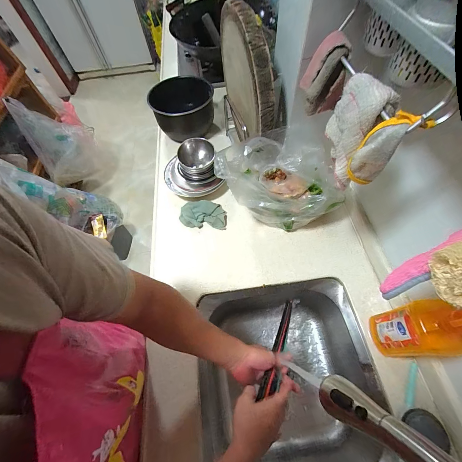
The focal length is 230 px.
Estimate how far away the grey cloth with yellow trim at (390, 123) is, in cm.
32.1
